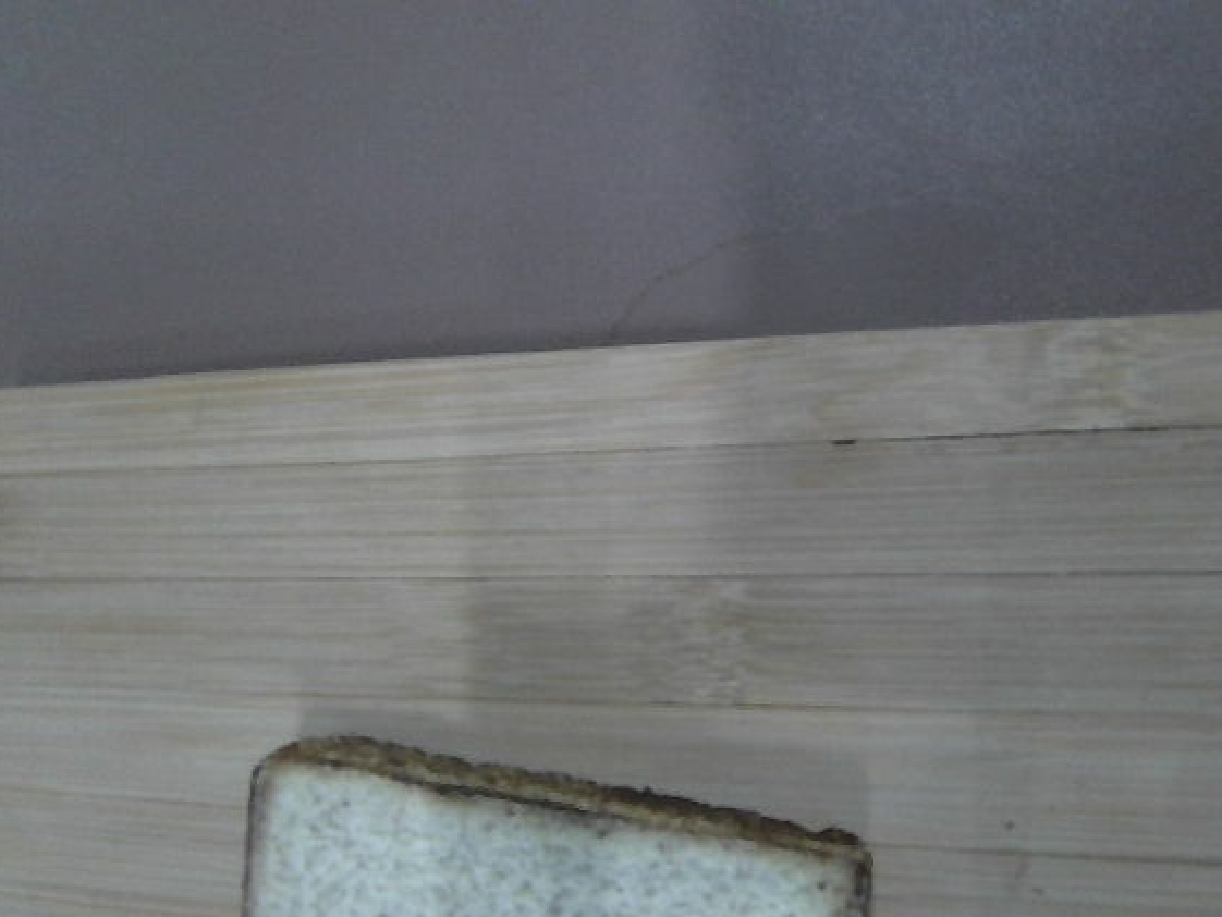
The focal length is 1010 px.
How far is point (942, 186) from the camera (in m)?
0.18
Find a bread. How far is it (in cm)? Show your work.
Position in the image: (438, 898)
Endpoints: (245, 891), (865, 891)
Apparent size = 865 - 245 = 620 px
True size ≈ 10.8 cm
Depth = focal length × true size / apparent size = 1010 × 10.8 / 620 = 17.6 cm
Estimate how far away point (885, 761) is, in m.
0.17
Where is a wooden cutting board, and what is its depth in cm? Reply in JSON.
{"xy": [1011, 604], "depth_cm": 16.3}
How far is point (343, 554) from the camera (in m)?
0.19
